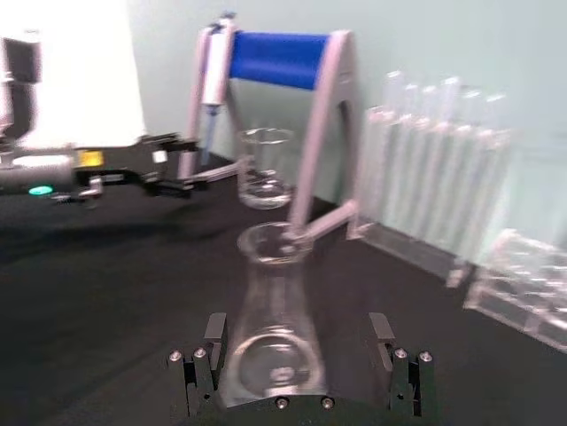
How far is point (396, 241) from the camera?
0.503 metres

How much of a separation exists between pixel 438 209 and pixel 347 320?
0.215 metres

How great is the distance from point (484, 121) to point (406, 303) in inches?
8.41

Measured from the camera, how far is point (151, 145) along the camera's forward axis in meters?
0.437

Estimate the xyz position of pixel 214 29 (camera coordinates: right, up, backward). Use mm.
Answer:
(-101, 279, -527)

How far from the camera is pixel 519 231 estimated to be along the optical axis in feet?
1.364

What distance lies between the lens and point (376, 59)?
0.481 metres

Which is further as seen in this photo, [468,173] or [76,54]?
[76,54]

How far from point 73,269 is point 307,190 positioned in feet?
1.038

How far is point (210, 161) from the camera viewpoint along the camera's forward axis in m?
0.788

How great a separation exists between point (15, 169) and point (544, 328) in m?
0.572

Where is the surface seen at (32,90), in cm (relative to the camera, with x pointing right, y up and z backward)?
(-22.5, 11.1, -31.2)

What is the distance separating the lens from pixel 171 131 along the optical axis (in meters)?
0.995

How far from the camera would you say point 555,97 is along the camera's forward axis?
353 millimetres

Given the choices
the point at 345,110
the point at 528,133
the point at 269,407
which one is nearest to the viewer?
the point at 269,407

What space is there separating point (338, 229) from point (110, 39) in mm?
872

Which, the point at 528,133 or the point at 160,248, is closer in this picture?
the point at 528,133

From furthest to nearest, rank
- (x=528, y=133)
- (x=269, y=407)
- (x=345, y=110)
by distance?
(x=345, y=110), (x=528, y=133), (x=269, y=407)

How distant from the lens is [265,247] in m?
0.257

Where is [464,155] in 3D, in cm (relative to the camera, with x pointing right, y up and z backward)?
(22.7, 7.1, -42.9)

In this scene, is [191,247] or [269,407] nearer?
[269,407]

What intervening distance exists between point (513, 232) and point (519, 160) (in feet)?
0.295

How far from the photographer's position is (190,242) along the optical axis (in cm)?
49.7
